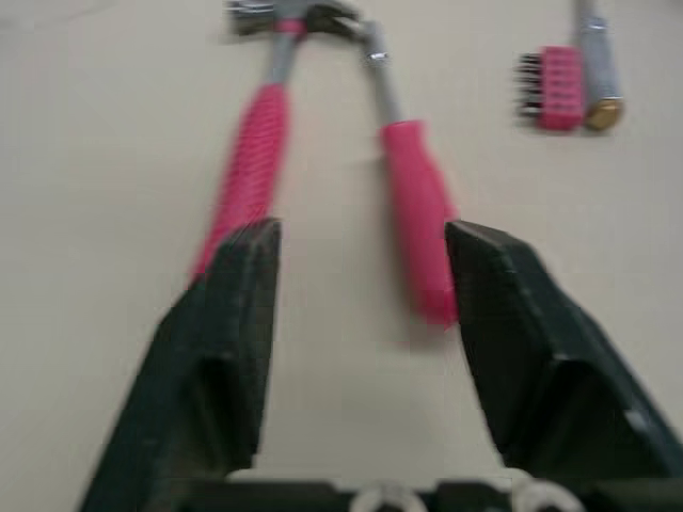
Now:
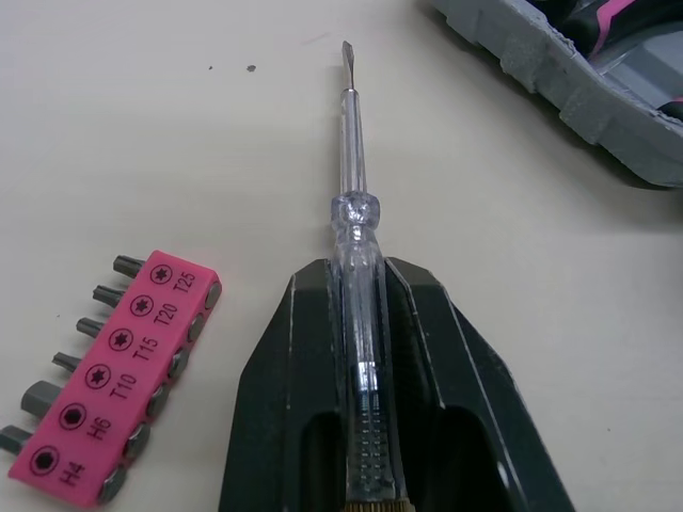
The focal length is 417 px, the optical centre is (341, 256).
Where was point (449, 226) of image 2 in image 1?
[662, 97]
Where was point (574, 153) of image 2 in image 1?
out of view
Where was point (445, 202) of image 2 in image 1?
[656, 88]
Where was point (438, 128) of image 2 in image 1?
[643, 60]
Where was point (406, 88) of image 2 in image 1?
[618, 44]
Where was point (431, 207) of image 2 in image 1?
[649, 90]
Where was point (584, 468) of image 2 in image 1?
out of view
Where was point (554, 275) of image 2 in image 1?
out of view
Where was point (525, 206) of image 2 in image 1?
out of view
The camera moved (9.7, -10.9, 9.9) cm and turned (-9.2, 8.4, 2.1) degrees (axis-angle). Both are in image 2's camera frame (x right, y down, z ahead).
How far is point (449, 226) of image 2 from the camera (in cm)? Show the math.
In image 1: (662, 97)
Lens distortion: too large to triangulate
Depth by eye ≈ 10.7 cm
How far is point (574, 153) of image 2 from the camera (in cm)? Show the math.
In image 1: out of view, so can't triangulate
Depth by eye ≈ 11.5 cm
